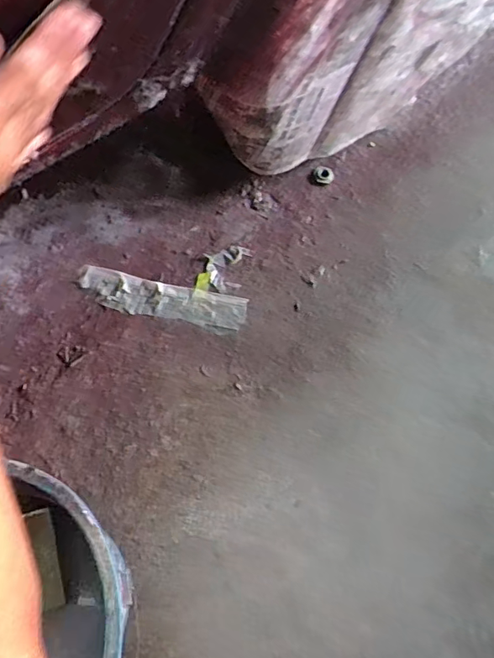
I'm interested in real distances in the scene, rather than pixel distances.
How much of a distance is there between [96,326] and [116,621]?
429mm

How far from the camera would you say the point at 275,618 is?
1.983 feet

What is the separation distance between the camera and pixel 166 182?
812mm

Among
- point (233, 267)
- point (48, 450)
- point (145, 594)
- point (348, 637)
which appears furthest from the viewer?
point (233, 267)

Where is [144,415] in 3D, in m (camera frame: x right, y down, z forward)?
(-0.143, 0.121, 0.721)

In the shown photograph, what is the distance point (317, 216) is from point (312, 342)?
202mm

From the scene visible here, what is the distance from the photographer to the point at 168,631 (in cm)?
60.6

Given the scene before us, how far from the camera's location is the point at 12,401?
707mm

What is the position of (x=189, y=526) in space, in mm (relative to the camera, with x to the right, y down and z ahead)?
(-73, 250, 648)

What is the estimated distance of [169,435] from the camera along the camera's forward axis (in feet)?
2.293

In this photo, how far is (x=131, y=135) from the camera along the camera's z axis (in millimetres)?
812

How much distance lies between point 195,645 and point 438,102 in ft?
2.842

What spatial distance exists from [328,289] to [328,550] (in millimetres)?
363

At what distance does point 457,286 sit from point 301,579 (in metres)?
0.498

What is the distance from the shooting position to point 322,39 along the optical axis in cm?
53.7

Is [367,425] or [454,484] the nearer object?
[454,484]

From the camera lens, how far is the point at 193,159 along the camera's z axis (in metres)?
0.823

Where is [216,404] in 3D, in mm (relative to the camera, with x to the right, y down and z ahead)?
(-43, 105, 715)

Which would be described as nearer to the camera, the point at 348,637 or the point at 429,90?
the point at 348,637

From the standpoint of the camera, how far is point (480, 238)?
0.760 metres

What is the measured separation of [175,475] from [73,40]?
509 mm

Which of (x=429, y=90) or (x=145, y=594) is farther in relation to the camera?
(x=429, y=90)

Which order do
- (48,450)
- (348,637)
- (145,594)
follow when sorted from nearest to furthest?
(348,637) < (145,594) < (48,450)
